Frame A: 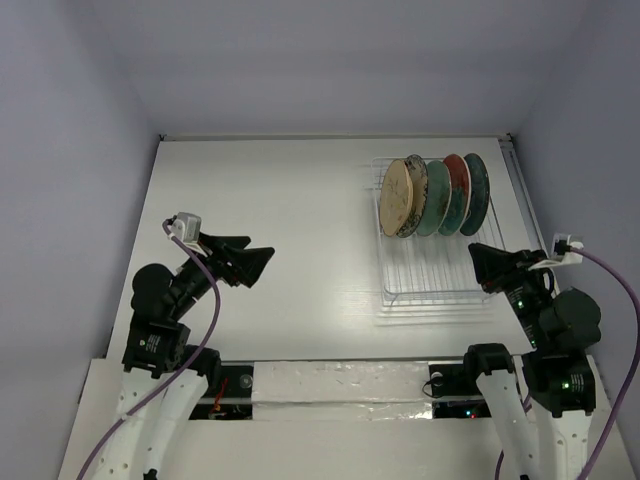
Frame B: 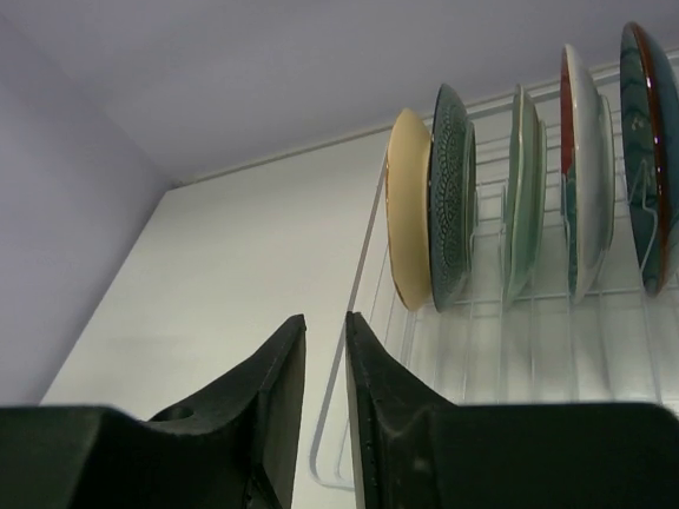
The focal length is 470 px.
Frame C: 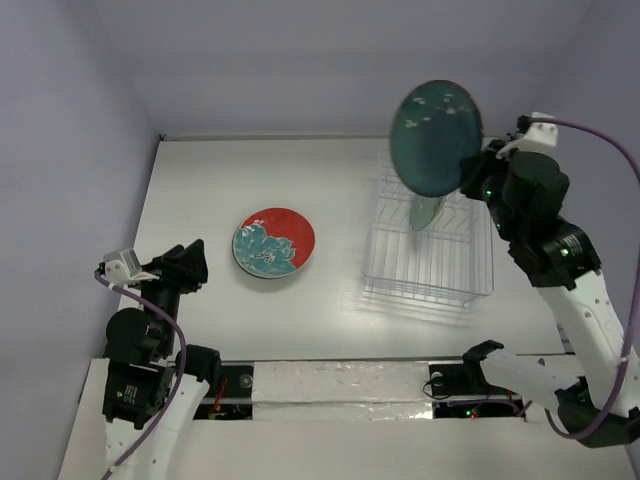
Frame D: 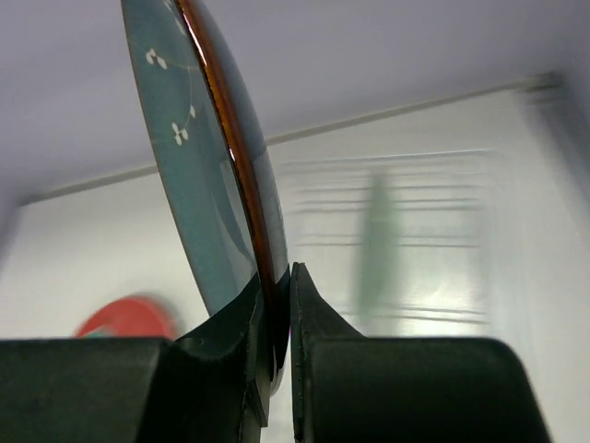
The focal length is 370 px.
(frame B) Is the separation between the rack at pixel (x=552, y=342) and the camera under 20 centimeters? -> no
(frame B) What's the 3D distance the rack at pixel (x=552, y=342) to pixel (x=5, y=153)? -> 89.8 centimeters
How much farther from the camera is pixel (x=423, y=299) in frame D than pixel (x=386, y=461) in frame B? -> 46.0 centimeters
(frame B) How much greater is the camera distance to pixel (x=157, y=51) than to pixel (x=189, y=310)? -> 12.0 centimeters
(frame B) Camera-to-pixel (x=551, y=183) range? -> 53.2 centimeters
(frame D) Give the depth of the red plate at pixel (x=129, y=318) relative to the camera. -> 58.6 centimeters
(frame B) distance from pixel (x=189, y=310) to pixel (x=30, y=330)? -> 32.6 centimeters
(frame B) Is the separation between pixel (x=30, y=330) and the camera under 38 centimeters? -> no
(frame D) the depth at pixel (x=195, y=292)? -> 61.1 centimeters
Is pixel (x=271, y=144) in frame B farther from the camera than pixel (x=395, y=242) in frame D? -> yes
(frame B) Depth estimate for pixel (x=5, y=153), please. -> 80.3 centimeters
